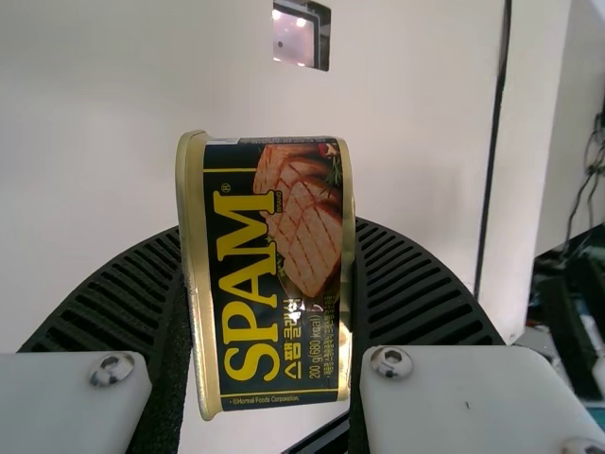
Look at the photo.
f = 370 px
[INFO] more distant of the spot at pixel column 437, row 148 / the spot at pixel column 87, row 202: The spot at pixel column 437, row 148
[INFO] point-to-point distance the spot at pixel column 437, row 148–the spot at pixel column 301, row 64: 236 mm
[INFO] camera-to-spot at pixel column 169, row 62 distance: 227 mm
